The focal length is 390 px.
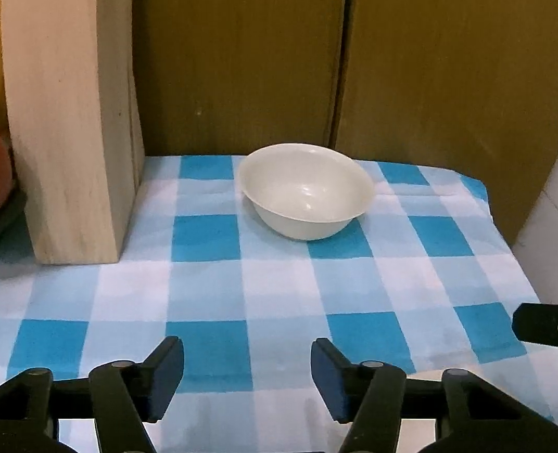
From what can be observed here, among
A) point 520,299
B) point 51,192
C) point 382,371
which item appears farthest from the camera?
point 520,299

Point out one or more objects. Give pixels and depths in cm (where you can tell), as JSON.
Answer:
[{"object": "white bowl", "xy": [307, 190], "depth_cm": 36.1}, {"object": "plate", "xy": [425, 375]}, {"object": "wooden knife block", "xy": [71, 123], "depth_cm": 22.3}, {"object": "blue-and-white checked cloth", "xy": [251, 289], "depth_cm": 27.8}]

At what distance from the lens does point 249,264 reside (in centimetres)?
29.5

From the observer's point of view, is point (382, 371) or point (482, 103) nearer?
point (382, 371)

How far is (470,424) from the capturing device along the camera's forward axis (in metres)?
0.065

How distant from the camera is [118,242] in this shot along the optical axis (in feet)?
0.917

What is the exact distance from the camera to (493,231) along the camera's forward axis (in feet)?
1.207

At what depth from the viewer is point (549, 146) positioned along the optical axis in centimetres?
45.2

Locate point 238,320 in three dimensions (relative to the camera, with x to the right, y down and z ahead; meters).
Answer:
(-0.027, 0.063, 0.255)

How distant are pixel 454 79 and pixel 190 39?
0.928 feet

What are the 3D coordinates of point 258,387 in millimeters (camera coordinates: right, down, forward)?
(-11, 96, 218)

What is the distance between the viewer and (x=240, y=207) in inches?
13.65

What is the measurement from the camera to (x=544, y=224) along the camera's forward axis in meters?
0.514

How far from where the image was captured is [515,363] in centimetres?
24.6

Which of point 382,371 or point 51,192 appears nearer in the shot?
point 382,371

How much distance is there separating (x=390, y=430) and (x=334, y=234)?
0.879ft

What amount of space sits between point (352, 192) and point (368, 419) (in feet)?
0.920

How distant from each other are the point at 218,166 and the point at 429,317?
250mm
